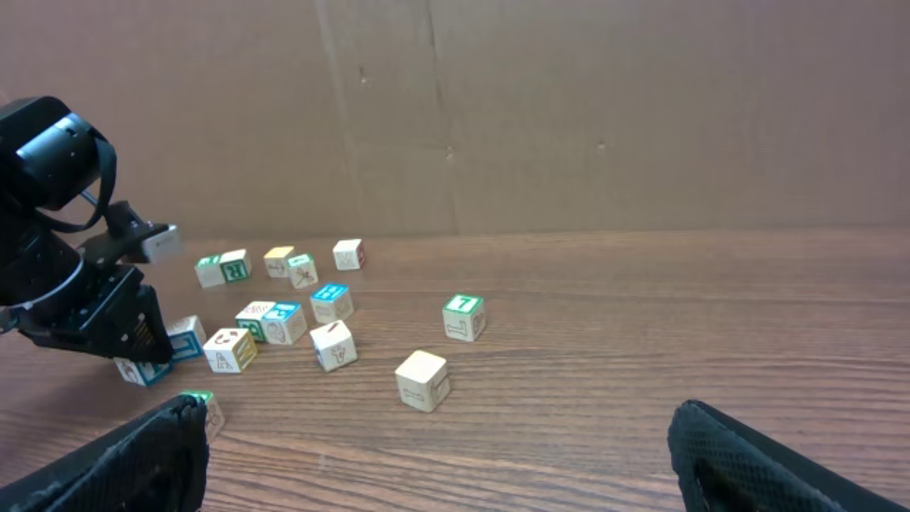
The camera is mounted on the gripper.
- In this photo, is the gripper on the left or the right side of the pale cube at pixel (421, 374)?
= right
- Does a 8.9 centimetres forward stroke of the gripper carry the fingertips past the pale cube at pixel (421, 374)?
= No.
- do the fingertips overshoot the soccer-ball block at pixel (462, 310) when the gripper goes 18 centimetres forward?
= No.
